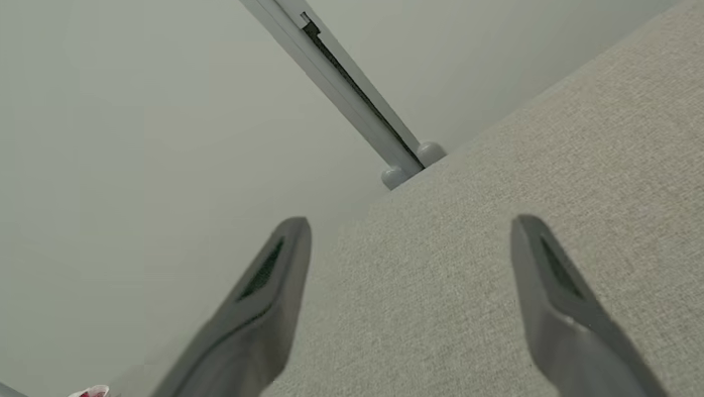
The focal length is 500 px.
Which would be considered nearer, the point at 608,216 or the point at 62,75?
the point at 608,216

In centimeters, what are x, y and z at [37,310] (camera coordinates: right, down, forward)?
(-58.4, 20.5, 100.1)

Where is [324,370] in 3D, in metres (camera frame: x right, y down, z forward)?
(-0.017, 0.103, 0.319)

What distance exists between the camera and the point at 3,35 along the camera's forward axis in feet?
2.251

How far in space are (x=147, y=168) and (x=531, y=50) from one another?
610 millimetres

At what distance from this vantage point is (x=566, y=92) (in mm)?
375

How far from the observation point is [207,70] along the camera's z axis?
2.340 feet

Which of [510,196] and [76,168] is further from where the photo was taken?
[76,168]

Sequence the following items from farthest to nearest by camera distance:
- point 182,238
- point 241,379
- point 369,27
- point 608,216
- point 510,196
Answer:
point 182,238, point 369,27, point 510,196, point 608,216, point 241,379

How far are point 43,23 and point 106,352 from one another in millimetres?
668

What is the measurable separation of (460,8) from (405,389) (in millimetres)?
537

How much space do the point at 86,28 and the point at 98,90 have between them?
9.1cm

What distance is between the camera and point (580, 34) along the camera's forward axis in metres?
0.660

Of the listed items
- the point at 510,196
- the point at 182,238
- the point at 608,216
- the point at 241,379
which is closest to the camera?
the point at 241,379

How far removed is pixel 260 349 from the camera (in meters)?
0.081

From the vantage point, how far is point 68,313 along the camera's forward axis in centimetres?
100.4

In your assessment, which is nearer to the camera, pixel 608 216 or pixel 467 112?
pixel 608 216

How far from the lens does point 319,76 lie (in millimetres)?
707

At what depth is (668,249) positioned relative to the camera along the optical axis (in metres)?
0.214

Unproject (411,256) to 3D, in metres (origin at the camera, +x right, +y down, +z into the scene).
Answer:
(0.040, 0.039, 0.347)

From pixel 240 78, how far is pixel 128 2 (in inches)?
6.70

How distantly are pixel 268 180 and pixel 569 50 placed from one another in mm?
501

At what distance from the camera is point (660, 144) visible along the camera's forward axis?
0.262 meters
